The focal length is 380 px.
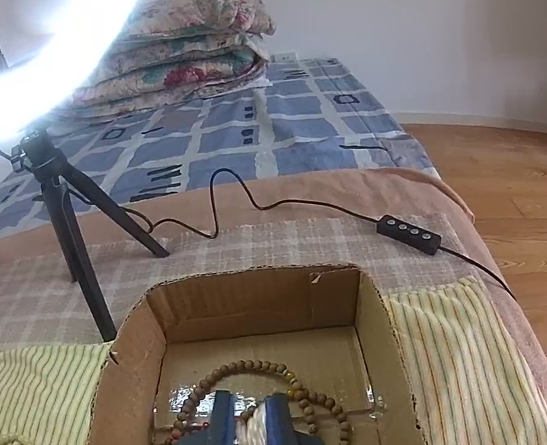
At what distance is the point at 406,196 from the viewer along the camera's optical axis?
0.453 meters

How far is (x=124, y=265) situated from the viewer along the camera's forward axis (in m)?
0.404

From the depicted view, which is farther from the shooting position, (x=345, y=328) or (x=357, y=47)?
(x=357, y=47)

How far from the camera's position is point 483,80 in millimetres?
1434

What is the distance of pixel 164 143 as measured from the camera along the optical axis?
770 mm

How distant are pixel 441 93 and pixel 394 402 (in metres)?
1.622

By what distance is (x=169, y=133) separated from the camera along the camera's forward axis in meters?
0.816

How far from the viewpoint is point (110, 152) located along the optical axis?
2.564 feet

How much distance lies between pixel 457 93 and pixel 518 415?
1617 mm

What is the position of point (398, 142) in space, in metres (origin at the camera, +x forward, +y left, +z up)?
(0.627, -0.216, 0.146)

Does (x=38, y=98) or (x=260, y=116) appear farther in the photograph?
(x=260, y=116)

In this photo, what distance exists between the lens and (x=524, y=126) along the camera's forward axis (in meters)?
1.520

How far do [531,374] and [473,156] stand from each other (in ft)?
4.127

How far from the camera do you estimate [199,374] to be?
0.259 m

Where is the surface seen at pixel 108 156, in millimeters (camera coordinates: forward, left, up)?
(756, 347, 155)

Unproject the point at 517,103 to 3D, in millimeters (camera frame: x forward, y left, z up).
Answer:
(1462, -1147, 626)

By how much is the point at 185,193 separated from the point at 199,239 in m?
0.118

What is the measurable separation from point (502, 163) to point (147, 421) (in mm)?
1438

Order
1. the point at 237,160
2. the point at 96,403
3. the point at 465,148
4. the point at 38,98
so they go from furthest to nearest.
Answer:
the point at 465,148, the point at 237,160, the point at 38,98, the point at 96,403

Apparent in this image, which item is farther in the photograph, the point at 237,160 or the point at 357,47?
the point at 357,47

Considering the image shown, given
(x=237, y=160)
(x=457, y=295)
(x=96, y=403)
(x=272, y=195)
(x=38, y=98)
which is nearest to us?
(x=96, y=403)

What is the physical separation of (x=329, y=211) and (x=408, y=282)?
13.7cm

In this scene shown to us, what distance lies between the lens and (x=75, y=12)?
0.203 m
